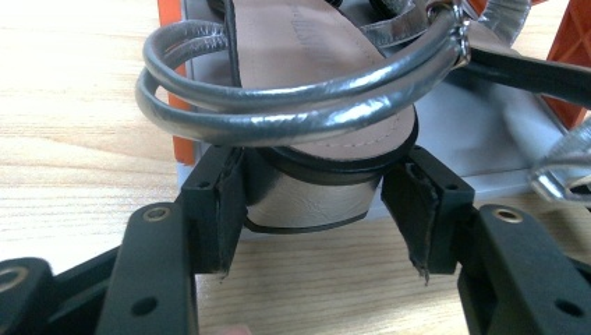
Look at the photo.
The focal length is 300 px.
The point at column 230, row 127 is how far from the camera?
(A) 67 mm (B) 32 mm
(A)
Say which is more distant from the camera: the low grey shelf at column 481, row 140 or the point at column 197, row 97.
(A) the point at column 197, row 97 (B) the low grey shelf at column 481, row 140
(B)
how far away is the point at column 477, row 197 from the low grey shelf at column 481, row 140
(A) 39 mm (B) 84 mm
(A)
Compare the depth of the point at column 502, row 130 and the point at column 81, row 74. Which is farther?
(A) the point at column 502, row 130 (B) the point at column 81, row 74
(A)
Camera-wise, the point at column 477, row 197 or the point at column 200, row 28, which is closer?
(A) the point at column 477, row 197 (B) the point at column 200, row 28
(B)
Checking: how far is the point at column 410, row 55 from my camera right now?
(A) 39 mm (B) 22 mm (C) 128 mm (D) 71 mm
(D)
